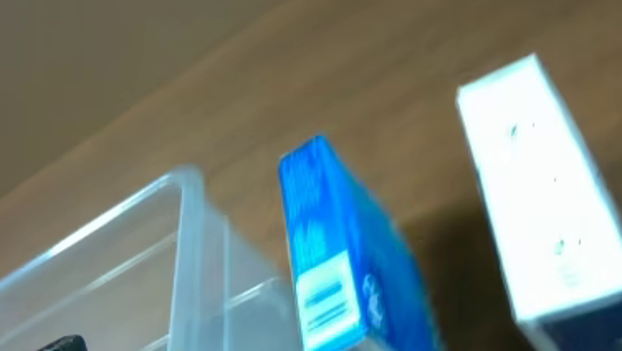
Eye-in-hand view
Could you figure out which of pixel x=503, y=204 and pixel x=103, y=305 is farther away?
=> pixel x=103, y=305
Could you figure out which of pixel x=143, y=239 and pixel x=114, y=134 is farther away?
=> pixel x=114, y=134
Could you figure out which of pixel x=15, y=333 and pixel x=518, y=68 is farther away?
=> pixel x=15, y=333
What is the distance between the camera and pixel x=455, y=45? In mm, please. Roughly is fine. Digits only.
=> 379
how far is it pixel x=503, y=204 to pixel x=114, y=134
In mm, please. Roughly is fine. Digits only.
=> 572
